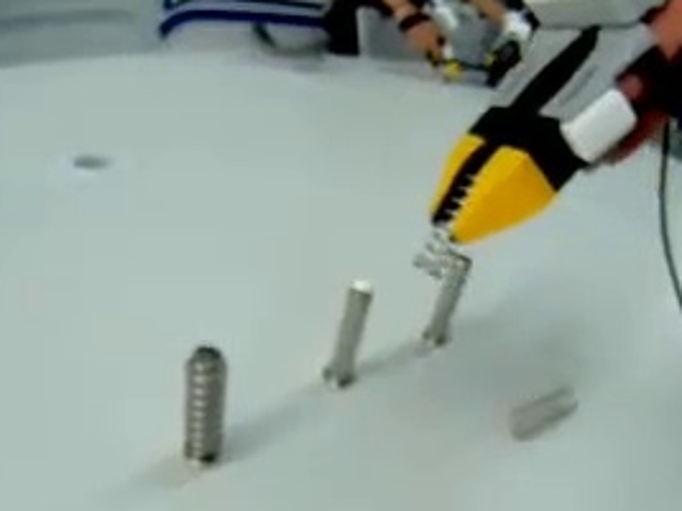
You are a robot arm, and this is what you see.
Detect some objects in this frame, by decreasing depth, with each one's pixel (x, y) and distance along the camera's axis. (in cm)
- metal cylinder: [438, 328]; 32.1 cm
- metal cylinder: [341, 366]; 27.7 cm
- metal cylinder: [532, 417]; 27.0 cm
- metal cylinder: [205, 371]; 19.8 cm

